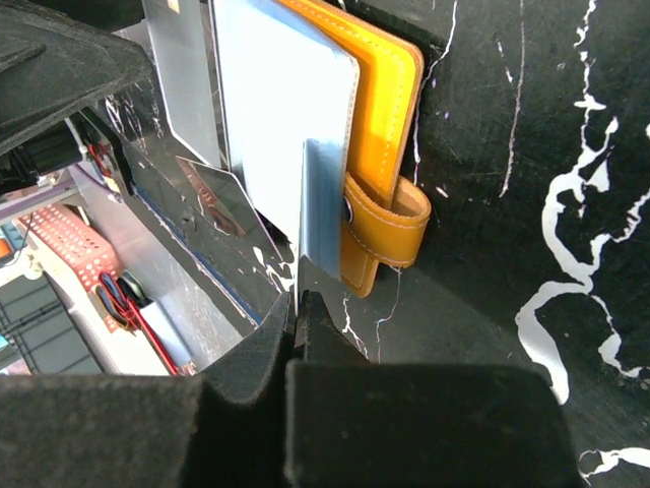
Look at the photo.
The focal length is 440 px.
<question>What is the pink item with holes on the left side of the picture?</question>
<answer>It appears to be a pink perforated plastic basket.</answer>
<question>Depth reading at the pale blue-grey sleeve @ (x=323, y=193)? Use centimetres. Format: JSON</question>
<answer>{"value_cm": 15}</answer>
<question>Give the depth of the point at (x=20, y=132) relative to the camera. Use centimetres. Format: JSON</question>
<answer>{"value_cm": 16}</answer>
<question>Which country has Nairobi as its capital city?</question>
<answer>Nairobi is the capital of Kenya.</answer>
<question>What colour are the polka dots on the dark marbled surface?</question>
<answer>The surface has no polka dots; it is marked with irregular white veins.</answer>
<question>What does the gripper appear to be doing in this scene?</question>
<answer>It appears to be reaching for or handling the flat, wallet-like items lying on the dark surface.</answer>
<question>camera to the point at (x=196, y=301) longer than camera to the point at (x=328, y=164)? Format: JSON</question>
<answer>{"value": true}</answer>
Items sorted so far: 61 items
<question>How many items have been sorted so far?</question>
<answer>So far, 61 items have been sorted.</answer>
<question>Range to the orange-brown leather card holder @ (x=389, y=81)? Use centimetres. Format: JSON</question>
<answer>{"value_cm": 12}</answer>
